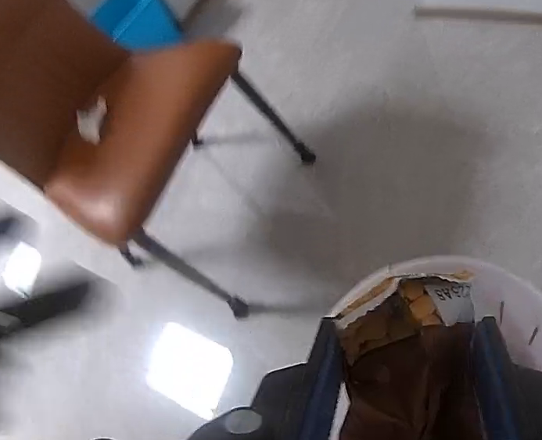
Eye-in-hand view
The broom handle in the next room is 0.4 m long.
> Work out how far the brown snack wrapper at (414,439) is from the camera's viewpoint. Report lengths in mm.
108
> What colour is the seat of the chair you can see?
The chair's seat is brown.
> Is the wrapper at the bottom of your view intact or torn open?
Torn open
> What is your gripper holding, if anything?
The gripper is holding a crumpled brown wrapper between its fingers.
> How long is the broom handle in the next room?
0.4 m
